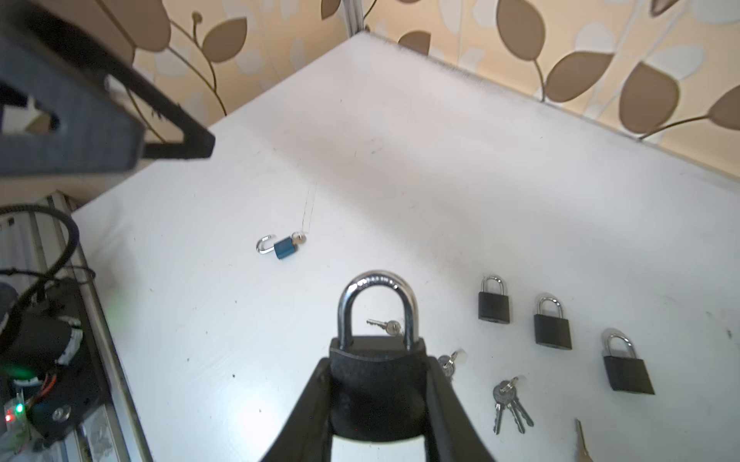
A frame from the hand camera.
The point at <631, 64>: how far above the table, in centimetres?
7.4

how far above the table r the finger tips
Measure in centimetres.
20.8

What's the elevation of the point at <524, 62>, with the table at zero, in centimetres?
3.5

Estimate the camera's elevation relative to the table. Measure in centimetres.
31.4

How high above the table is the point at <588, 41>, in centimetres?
8.7

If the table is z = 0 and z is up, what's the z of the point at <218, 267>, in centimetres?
0.0

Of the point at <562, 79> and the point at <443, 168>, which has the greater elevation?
point at <562, 79>

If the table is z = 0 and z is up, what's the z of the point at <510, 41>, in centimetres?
5.8

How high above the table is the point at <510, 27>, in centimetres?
7.8

